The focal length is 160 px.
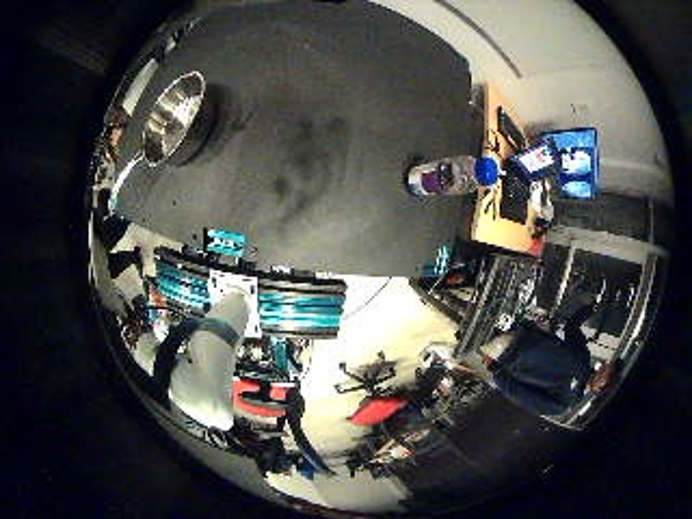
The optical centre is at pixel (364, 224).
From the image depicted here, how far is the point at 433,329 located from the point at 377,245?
6.237 feet

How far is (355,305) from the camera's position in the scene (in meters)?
1.226

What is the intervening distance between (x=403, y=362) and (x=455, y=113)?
2.291 meters

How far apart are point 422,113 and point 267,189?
1.362 feet

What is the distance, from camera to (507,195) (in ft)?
1.821

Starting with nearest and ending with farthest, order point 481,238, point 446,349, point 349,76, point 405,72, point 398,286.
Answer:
point 349,76 < point 405,72 < point 481,238 < point 398,286 < point 446,349

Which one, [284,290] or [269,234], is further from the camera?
[284,290]

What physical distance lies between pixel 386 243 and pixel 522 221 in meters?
0.781

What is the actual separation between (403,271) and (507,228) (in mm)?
561

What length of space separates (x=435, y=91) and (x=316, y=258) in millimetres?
556

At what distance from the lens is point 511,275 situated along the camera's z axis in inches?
21.73

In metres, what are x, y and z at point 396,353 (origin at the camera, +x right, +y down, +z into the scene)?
(0.242, 1.427, 1.513)

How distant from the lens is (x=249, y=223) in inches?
10.60

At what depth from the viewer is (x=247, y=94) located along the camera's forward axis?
23.5 cm

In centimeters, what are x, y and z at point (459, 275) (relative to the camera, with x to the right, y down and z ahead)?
(77.8, 48.6, 139.2)

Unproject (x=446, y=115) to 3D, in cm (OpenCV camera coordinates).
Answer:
(21.2, -31.6, 41.5)

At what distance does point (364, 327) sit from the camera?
1312 millimetres

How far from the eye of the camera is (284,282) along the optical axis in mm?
399

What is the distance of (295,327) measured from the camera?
421mm

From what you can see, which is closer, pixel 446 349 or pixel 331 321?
pixel 331 321

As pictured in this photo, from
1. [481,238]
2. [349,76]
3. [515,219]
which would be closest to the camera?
[349,76]

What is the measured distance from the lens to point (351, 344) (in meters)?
1.286
